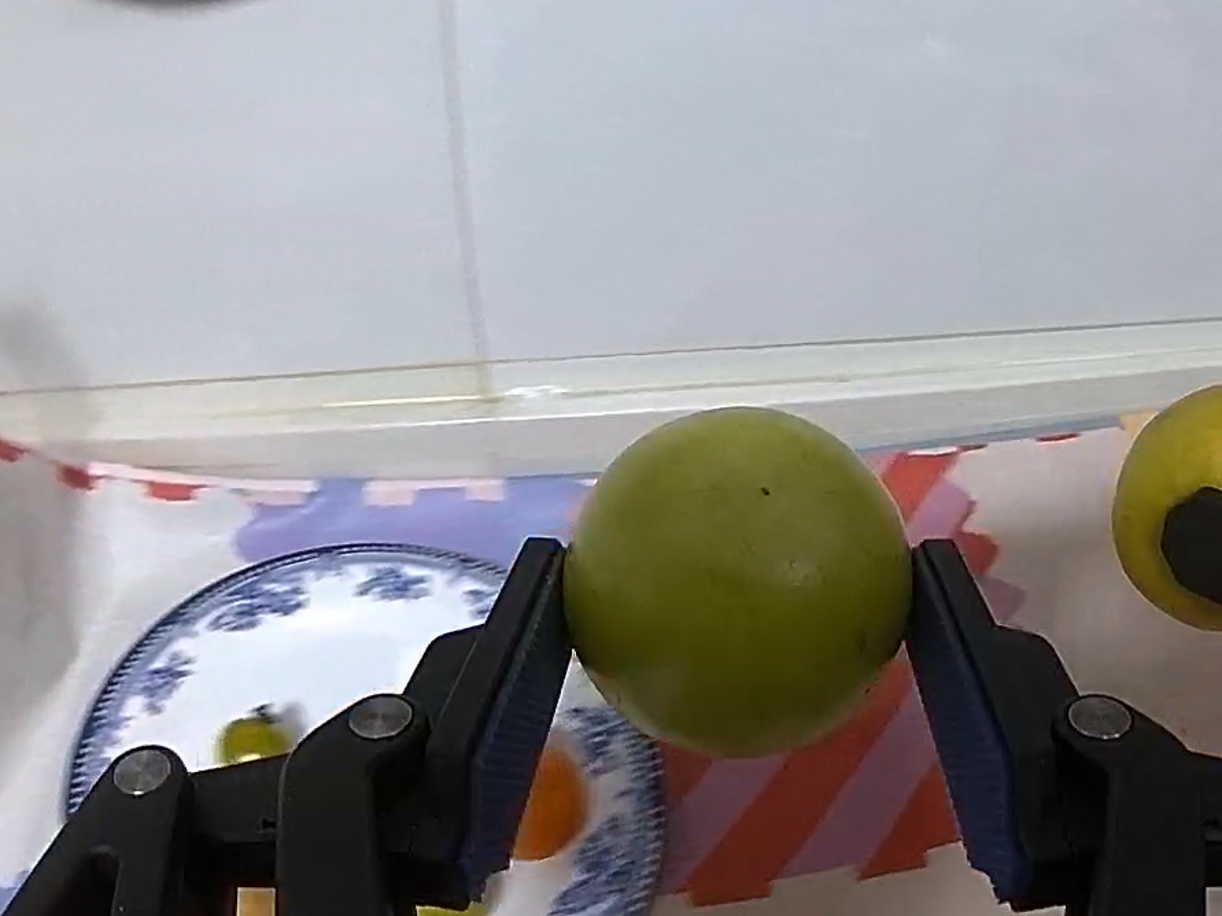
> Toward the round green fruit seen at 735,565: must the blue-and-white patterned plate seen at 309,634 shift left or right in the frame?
right
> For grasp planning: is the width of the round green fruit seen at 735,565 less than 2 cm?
No.
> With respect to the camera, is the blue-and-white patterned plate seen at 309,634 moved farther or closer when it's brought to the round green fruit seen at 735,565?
closer
